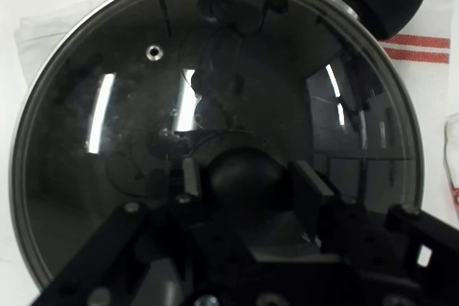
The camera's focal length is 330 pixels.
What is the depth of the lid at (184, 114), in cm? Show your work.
True size ≈ 24.1 cm
Edges: (13, 151), (393, 70)
Apparent size = √((393 − 13)² + (151 − 70)²) = 389 px
Depth = focal length × true size ÷ apparent size = 330 × 24.1 ÷ 389 = 20.4 cm
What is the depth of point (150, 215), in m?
0.118
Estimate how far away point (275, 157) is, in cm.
16.7
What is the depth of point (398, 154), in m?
0.215
